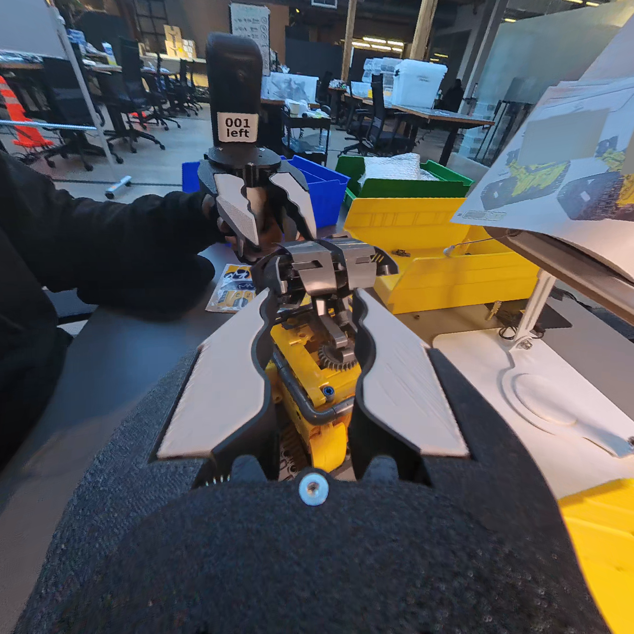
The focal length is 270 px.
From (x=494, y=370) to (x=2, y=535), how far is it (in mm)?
467

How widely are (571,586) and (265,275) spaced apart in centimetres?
15.2

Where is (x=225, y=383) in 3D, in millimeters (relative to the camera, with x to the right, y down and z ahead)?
(-27, 20, 79)

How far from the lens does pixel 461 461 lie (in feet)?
0.198

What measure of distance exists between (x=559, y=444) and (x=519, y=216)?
0.739 ft

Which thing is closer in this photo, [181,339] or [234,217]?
[234,217]

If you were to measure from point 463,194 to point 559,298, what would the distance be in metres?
0.335

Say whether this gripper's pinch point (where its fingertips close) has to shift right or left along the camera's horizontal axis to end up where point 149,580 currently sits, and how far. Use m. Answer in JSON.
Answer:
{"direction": "left", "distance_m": 0.026}

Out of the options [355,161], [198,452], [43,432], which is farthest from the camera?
[355,161]

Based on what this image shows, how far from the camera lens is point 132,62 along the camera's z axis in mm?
3147

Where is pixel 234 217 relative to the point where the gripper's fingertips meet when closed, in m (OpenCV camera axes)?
(-0.065, -0.064, 0.057)

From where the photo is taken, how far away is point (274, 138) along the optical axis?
2.622 m

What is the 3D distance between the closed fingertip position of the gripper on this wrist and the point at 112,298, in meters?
0.339

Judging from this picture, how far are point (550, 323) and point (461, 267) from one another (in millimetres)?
198

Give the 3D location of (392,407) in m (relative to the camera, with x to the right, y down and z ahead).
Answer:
(0.021, 0.025, 0.072)

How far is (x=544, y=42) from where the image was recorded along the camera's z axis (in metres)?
3.765

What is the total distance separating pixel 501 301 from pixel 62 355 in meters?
0.599

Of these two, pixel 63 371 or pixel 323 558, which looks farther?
pixel 63 371

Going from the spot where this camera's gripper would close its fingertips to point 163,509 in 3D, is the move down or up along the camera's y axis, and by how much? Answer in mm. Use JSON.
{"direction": "down", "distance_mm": 50}

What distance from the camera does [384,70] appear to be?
4.143m

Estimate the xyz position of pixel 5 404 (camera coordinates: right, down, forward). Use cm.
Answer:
(-25.4, 7.1, 21.7)

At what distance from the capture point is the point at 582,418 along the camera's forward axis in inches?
11.00

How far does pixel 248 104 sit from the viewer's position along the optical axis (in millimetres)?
249

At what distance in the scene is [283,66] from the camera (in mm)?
4610

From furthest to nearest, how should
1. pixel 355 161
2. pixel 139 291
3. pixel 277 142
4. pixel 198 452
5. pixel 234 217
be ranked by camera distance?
pixel 277 142
pixel 355 161
pixel 139 291
pixel 234 217
pixel 198 452

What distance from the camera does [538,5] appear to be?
156.35 inches

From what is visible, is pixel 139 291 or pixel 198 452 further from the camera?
pixel 139 291
